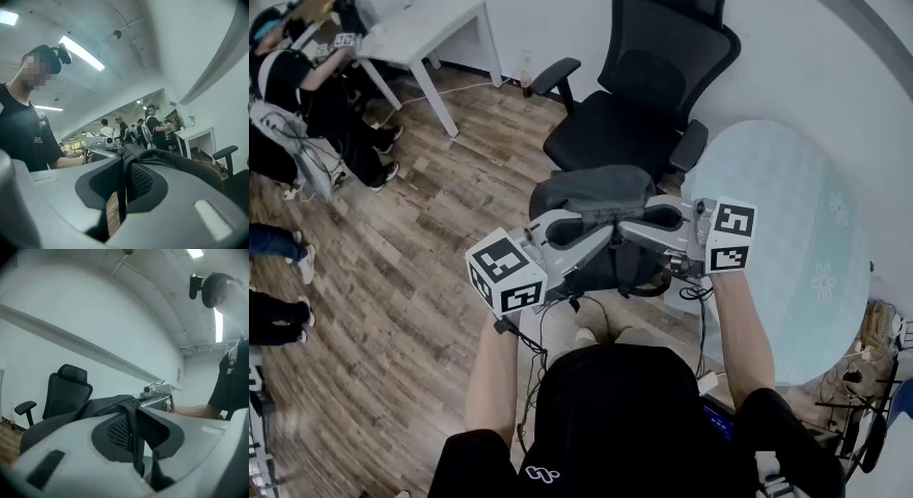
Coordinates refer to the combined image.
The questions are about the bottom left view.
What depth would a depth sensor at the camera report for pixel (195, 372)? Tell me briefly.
About 2.46 meters.
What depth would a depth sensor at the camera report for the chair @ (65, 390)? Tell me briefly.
0.74 meters, roughly.
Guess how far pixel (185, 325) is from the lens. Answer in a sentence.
I'd say 1.53 meters.
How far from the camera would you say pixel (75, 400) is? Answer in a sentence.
The camera is 0.79 meters from pixel (75, 400).
